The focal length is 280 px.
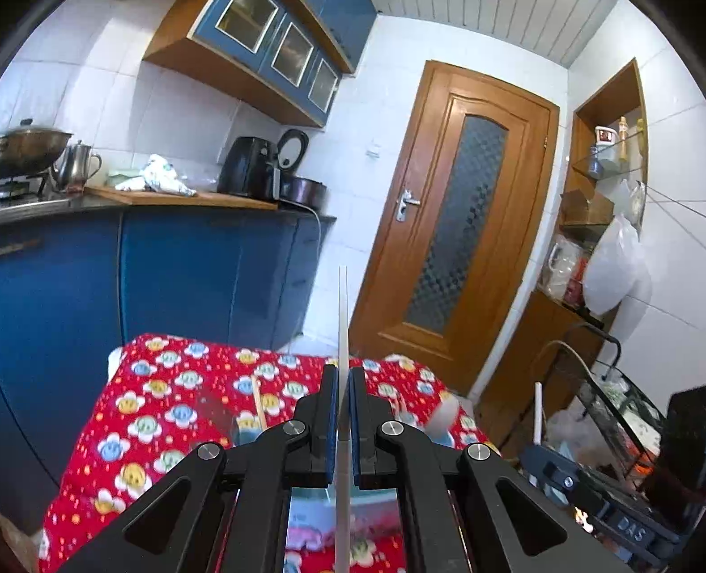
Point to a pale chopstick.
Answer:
(343, 309)

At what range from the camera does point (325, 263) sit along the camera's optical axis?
166.1 cm

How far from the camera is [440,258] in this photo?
1.469m

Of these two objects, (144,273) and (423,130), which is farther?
(423,130)

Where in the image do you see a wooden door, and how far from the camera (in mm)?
(460, 228), 1411 mm

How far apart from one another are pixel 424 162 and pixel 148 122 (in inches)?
53.36

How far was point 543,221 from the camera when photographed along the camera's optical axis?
1.262m

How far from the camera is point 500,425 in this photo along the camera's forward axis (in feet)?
3.543

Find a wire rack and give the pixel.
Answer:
[621, 411]

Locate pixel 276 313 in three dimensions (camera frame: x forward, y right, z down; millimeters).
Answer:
(1345, -382, 136)

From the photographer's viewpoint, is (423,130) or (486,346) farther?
(486,346)

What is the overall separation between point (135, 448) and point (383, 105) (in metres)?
1.778

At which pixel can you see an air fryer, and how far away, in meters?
(249,168), 1.047 meters

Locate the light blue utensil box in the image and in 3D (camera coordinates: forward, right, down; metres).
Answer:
(329,510), at (0.138, -0.015, 0.148)

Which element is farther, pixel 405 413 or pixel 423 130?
pixel 423 130

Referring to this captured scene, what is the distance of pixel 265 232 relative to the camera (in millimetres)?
1005

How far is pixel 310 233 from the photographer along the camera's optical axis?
1390mm

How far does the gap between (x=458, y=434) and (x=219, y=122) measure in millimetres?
1503

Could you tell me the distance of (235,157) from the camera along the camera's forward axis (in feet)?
3.467

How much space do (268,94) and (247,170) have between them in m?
0.401

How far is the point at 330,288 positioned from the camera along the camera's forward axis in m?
1.683

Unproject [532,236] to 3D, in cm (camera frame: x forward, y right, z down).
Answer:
(129.5, 100.4, -29.4)
